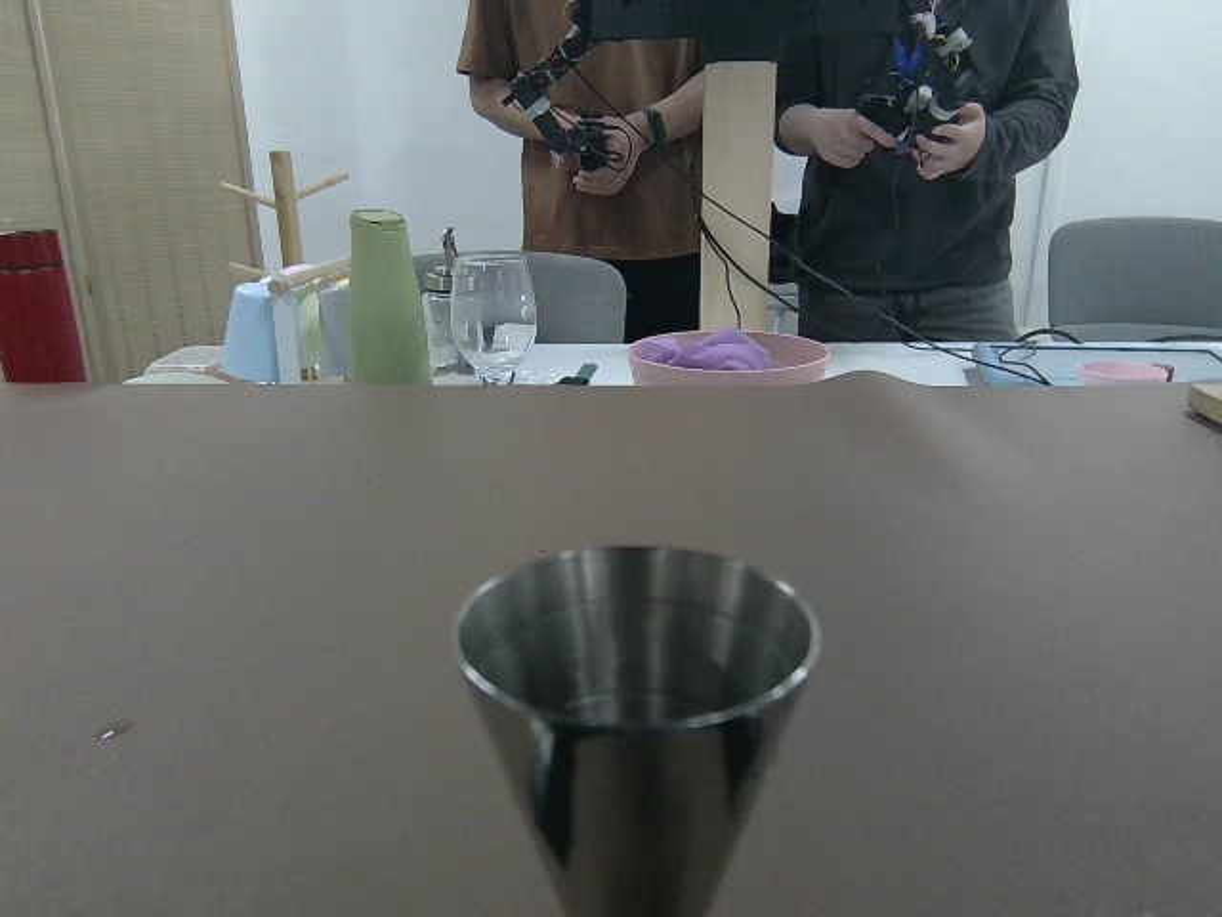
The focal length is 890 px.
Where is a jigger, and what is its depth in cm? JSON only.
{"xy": [634, 673], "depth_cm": 13.9}
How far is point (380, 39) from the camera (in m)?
2.363
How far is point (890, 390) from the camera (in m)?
0.678
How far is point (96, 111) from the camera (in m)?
1.727
